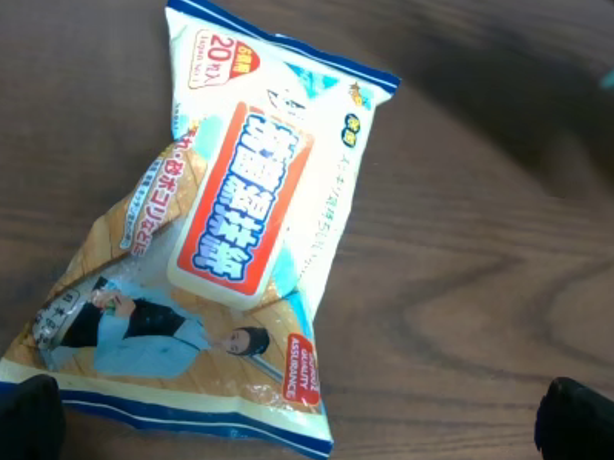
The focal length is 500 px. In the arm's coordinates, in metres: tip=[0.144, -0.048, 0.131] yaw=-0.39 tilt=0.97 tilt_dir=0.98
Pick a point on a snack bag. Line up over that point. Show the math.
Snack bag: at (168, 336)
Spot straight below the gripper: (199, 449)
Offset right in the image ~ -0.021 m
Offset up in the image ~ 0.040 m
Image right, in the arm's axes = (cos(yaw), sin(yaw)) = (cos(-0.39), sin(-0.39)) = (0.925, -0.380)
Image up, in the arm's axes = (-sin(yaw), cos(yaw)) = (0.380, 0.925)
Move = offset right * image right + offset up * image up = -0.021 * (0.925, -0.380) + 0.040 * (0.380, 0.925) = (-0.004, 0.045) m
Goal = tip + move = (0.144, -0.048) + (-0.004, 0.045) = (0.140, -0.003) m
Distance to move = sqrt((-0.004)**2 + 0.045**2) = 0.045 m
Lined up already (within 0.02 m)? 0.045 >= 0.02, so no
